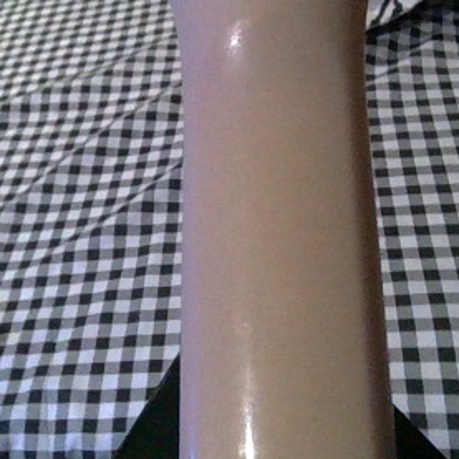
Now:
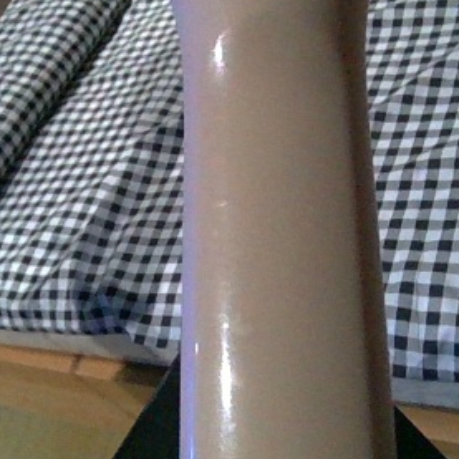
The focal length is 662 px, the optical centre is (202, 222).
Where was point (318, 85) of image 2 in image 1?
moved
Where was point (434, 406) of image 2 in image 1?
out of view
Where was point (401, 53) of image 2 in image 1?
[47, 138]
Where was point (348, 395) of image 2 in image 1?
on the gripper
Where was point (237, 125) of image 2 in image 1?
moved
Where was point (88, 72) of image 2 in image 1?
out of view
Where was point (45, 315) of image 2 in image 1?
out of view
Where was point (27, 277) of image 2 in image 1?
out of view
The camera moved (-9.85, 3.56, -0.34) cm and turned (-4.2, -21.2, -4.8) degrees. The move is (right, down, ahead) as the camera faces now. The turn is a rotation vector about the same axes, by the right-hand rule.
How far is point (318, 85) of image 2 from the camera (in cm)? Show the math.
Match in image 1: it moved, so can't triangulate
Estimated depth ≈ 7.8 cm
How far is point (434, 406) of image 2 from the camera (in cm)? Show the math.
Match in image 1: out of view, so can't triangulate
Estimated depth ≈ 50.3 cm
